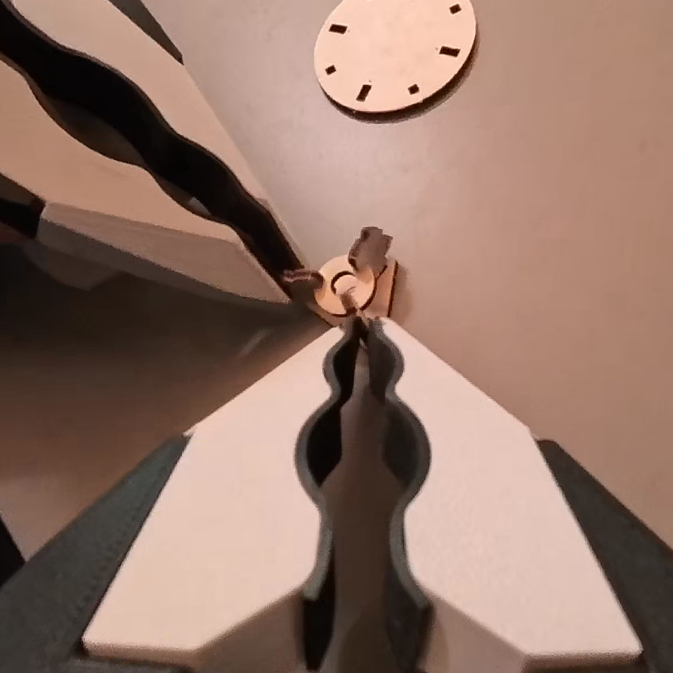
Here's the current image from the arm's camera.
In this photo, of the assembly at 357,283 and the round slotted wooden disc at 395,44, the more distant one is the round slotted wooden disc.
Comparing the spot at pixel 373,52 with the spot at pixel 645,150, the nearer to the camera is the spot at pixel 645,150.
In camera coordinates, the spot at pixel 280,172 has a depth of 19.6cm.
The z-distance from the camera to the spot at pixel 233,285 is 15.6cm.
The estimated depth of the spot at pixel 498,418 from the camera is 9.7cm.
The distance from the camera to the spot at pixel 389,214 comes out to 17.8cm.
